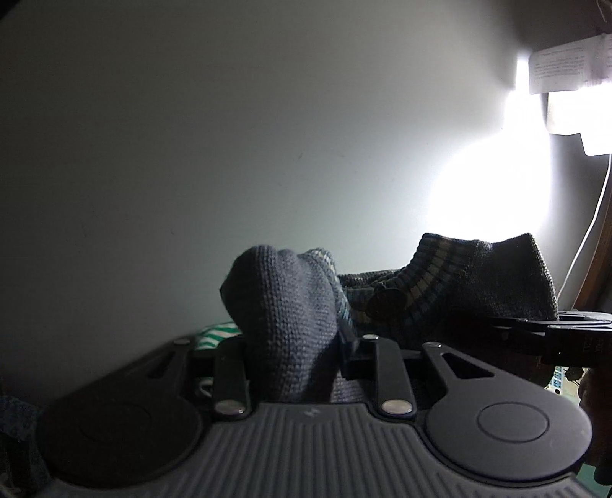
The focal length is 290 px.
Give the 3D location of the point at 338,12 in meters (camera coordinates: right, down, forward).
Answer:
(0.034, -0.342, 0.293)

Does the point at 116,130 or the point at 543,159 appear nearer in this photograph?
the point at 116,130

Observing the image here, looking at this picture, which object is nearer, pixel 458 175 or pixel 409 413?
pixel 409 413

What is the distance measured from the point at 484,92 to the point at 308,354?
1.813 ft

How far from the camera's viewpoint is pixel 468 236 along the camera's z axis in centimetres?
52.1

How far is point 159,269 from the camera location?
37.6 centimetres

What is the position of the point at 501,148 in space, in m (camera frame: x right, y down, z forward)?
(0.375, -0.216, 0.455)

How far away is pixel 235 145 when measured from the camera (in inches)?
13.55

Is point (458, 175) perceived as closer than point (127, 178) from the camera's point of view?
No

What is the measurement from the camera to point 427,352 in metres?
0.09

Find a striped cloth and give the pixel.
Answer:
[216, 333]

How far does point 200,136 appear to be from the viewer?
32.5 cm

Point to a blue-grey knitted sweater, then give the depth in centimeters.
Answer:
(283, 307), 9.4 centimeters

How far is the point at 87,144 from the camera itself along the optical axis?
0.27 m

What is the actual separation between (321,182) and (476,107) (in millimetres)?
328

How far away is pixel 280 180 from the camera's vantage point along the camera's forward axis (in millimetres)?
380

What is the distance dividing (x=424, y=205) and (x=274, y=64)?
12.92 inches

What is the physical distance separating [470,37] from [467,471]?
0.59 m

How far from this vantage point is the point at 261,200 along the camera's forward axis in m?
0.38
